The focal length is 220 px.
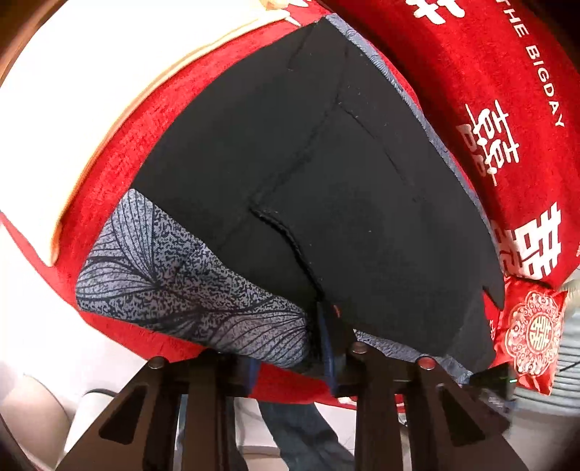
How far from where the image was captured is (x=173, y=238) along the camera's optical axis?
9.5 cm

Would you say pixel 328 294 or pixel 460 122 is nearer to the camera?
pixel 328 294

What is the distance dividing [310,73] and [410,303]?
0.217 meters

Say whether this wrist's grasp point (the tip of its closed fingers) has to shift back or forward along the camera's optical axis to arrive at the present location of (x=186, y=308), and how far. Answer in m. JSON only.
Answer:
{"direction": "back", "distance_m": 0.046}

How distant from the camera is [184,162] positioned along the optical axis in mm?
100

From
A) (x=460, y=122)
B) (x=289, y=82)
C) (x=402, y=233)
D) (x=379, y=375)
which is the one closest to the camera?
(x=379, y=375)

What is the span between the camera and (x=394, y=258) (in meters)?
0.172

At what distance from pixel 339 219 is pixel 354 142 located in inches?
2.64

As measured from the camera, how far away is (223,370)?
0.072 m

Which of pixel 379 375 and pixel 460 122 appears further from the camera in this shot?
pixel 460 122

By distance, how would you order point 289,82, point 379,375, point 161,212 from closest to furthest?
point 379,375
point 161,212
point 289,82

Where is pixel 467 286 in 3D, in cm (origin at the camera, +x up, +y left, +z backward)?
(-5.7, -26.3, -25.6)

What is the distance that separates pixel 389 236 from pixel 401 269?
32mm

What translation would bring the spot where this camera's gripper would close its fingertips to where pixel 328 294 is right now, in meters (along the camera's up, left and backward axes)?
(0.005, -0.025, -0.010)

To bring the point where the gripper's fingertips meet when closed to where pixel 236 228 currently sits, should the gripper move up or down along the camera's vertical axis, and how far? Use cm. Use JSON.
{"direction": "up", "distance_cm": 4.5}

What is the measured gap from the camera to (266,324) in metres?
0.102

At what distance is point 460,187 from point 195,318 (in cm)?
39.6

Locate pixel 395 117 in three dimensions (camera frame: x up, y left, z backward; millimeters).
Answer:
(140, -112, -192)

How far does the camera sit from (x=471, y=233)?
0.287 metres

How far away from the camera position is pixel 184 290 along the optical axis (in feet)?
0.292

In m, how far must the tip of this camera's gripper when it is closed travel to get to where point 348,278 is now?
0.046

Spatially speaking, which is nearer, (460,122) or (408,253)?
(408,253)

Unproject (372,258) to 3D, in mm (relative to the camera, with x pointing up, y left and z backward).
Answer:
(-8, -60, -160)

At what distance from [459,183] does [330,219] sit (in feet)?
0.994

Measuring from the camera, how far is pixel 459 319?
0.238m

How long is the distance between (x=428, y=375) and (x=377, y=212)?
0.425 ft

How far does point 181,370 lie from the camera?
6.6 cm
